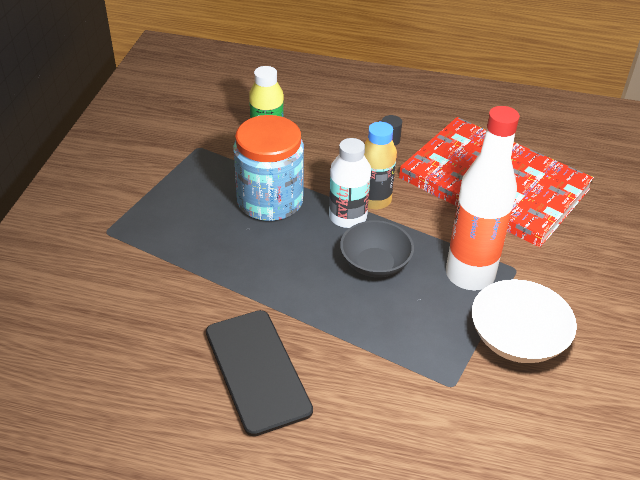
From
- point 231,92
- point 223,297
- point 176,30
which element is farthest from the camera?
point 176,30

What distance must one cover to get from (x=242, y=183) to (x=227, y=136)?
0.588 feet

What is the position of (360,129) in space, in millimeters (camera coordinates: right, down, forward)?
(59, -160, 1201)

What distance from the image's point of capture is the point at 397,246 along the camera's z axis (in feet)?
3.320

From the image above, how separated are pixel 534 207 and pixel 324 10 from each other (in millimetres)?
1814

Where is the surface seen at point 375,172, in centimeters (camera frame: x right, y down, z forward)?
(6.9, -8.4, 103.5)

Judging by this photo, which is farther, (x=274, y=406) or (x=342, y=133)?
(x=342, y=133)

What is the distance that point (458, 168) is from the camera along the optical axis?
1.110m

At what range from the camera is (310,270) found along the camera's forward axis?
996 millimetres

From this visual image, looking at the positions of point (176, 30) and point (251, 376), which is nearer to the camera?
point (251, 376)

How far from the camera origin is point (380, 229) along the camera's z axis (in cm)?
101.9

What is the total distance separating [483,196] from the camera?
0.882 meters

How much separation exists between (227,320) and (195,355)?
0.178ft

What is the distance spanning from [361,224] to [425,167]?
0.154 metres

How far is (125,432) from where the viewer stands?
831mm

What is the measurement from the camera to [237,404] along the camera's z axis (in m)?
0.848

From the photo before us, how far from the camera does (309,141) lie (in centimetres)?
117.8

